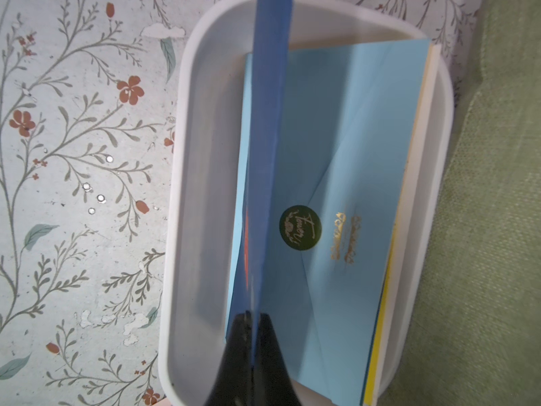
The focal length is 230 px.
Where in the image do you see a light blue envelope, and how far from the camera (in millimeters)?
(351, 140), 140 millimeters

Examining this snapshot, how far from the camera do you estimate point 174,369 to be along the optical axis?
0.141m

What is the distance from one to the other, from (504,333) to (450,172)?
0.288ft

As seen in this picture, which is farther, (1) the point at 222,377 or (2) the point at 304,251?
(2) the point at 304,251

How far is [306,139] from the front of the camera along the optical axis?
0.484 feet

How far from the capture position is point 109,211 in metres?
0.169

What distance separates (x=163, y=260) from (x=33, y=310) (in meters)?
0.106

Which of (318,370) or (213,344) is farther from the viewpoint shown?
(213,344)

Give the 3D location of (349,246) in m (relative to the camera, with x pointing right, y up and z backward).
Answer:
(0.049, -0.026, -0.149)

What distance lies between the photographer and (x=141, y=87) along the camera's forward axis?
0.527 feet

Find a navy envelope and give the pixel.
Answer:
(267, 123)

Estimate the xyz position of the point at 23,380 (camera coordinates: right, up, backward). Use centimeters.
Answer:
(-20.6, -13.8, -17.4)

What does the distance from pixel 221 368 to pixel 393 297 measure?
0.414 ft

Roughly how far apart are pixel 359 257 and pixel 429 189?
6.0cm

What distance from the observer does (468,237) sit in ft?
0.479

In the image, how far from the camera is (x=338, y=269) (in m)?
0.153

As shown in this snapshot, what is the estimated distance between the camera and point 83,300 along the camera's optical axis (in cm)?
17.5

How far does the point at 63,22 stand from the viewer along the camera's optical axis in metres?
0.142

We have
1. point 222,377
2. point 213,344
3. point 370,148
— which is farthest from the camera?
point 213,344
